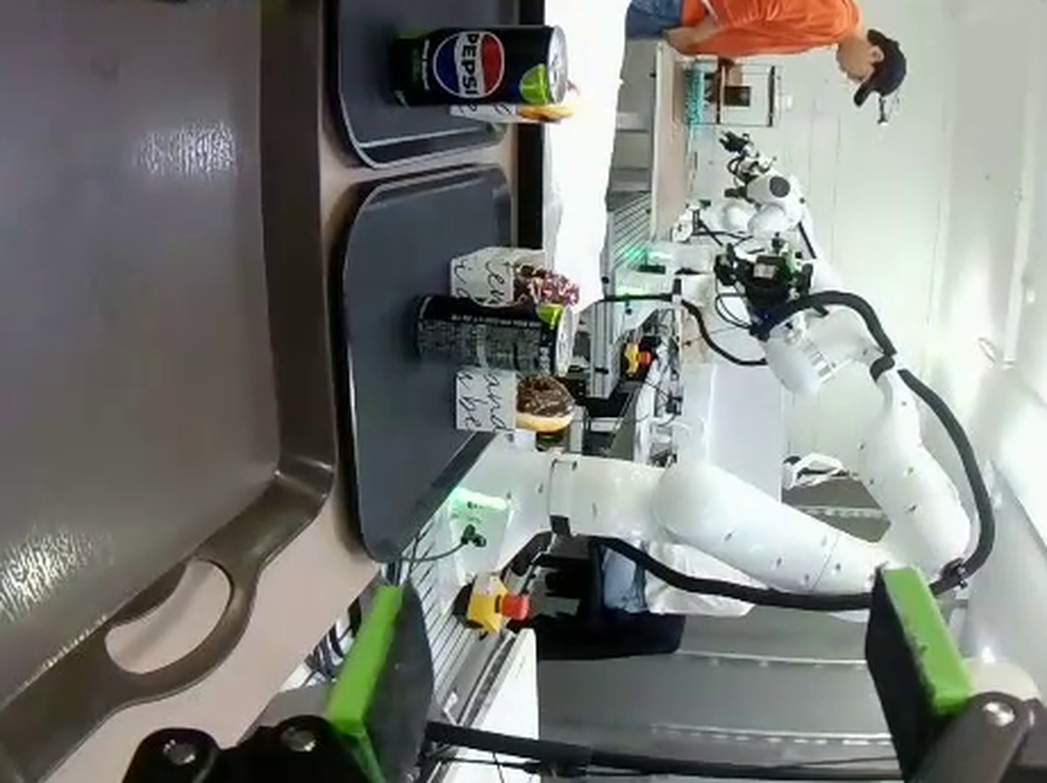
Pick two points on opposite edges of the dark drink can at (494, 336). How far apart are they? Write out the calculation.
True span ≈ 4.5 cm
Opposite edges: (492, 366), (497, 307)
Apparent span = √((497 − 492)² + (366 − 307)²) = 59 px
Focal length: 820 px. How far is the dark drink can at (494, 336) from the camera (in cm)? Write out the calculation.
Distance = focal length × true span / apparent span = 820 × 4.5 / 59 = 62.5 cm
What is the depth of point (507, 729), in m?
1.267
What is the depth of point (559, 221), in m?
0.838
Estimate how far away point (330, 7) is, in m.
0.433
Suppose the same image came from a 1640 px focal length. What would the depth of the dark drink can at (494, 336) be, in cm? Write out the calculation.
Distance = focal length × true span / apparent span = 1640 × 4.5 / 59 = 125.1 cm
